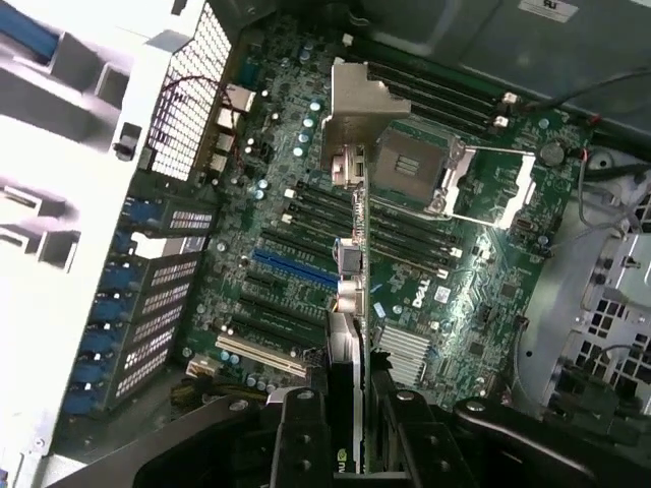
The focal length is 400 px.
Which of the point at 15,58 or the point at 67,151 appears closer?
the point at 15,58

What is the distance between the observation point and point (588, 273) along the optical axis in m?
0.364

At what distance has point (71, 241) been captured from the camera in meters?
0.355

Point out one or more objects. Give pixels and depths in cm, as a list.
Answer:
- motherboard [458,295]: 35.2 cm
- gpu [347,295]: 15.0 cm

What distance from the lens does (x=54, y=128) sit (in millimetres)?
332

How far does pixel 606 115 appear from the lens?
0.328m

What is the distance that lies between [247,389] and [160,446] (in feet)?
0.939

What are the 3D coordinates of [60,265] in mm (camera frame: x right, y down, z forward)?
(-229, 15, 344)

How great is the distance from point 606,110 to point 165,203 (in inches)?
13.58

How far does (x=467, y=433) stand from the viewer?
0.097 meters

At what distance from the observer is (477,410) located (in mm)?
100

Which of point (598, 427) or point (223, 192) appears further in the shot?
point (223, 192)

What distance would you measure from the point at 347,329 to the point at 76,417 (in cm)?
21.6

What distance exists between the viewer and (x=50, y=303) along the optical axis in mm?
377

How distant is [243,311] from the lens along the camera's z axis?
0.359 m

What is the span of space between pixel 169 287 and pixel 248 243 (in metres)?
0.082

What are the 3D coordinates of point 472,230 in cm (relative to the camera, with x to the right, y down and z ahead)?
(12.9, -1.6, 34.9)

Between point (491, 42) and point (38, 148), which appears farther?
point (38, 148)
